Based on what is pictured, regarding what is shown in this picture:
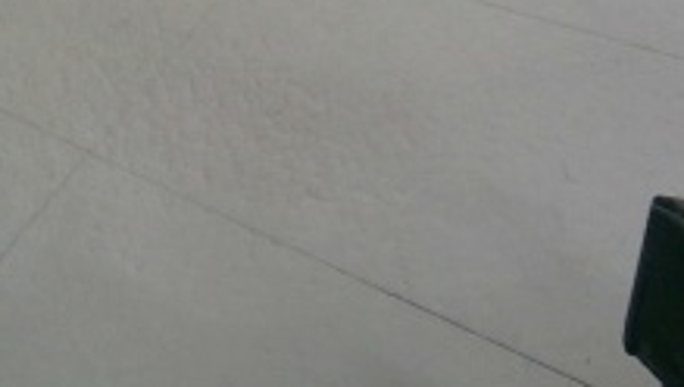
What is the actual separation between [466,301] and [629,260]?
35 mm

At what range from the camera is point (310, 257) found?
0.152 m

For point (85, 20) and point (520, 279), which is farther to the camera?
point (85, 20)

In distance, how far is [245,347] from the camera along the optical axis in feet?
0.459

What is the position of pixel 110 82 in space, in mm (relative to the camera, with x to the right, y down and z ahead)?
(-64, -31, 179)

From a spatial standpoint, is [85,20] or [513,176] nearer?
[513,176]

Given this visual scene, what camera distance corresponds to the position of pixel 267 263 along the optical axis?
0.495 ft

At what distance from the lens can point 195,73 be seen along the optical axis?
182 mm

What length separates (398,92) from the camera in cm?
17.9

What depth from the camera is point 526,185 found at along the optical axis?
16.4 centimetres

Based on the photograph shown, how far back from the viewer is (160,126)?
0.563 ft

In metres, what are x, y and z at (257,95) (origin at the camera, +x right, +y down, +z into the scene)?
(-0.023, -0.026, 0.178)

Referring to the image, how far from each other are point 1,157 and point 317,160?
8.2cm

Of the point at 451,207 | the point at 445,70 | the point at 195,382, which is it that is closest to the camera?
the point at 195,382

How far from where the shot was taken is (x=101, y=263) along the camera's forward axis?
0.150m

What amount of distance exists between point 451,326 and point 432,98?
61mm

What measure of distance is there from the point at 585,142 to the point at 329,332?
0.253ft

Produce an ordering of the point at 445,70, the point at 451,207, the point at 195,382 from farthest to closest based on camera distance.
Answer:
the point at 445,70, the point at 451,207, the point at 195,382

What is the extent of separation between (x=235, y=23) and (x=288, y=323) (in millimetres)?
93

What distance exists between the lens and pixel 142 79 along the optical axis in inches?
7.09

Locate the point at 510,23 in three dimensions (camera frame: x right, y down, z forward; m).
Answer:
(0.045, -0.046, 0.193)
